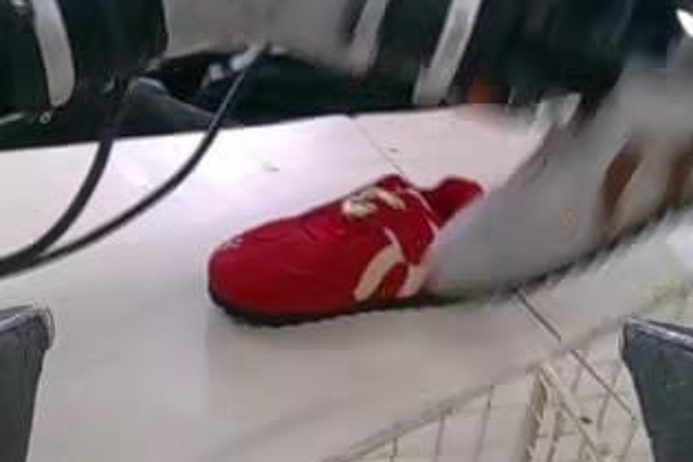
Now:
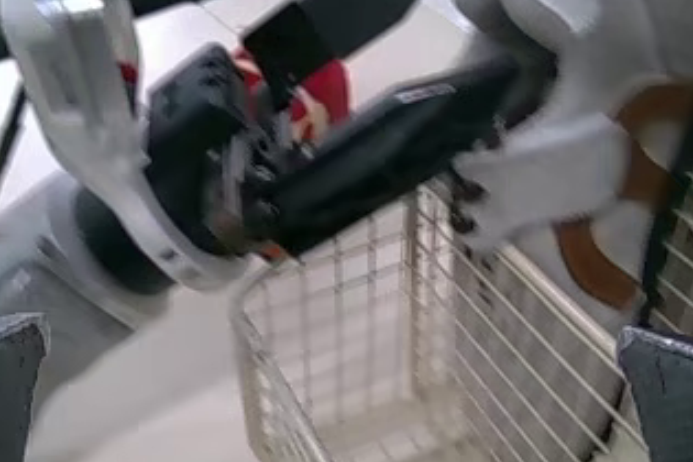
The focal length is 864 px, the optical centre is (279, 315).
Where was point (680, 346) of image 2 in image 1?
on the gripper
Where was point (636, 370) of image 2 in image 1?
on the gripper
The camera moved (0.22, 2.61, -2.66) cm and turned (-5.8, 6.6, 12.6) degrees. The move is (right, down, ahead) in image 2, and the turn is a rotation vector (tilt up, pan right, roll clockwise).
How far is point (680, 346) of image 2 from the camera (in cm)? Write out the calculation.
Same point in image 1: it moves with the camera, so can't triangulate
Depth by eye: about 9.2 cm
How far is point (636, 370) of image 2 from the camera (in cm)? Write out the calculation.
Same point in image 1: it moves with the camera, so can't triangulate
Depth by eye: about 10.3 cm
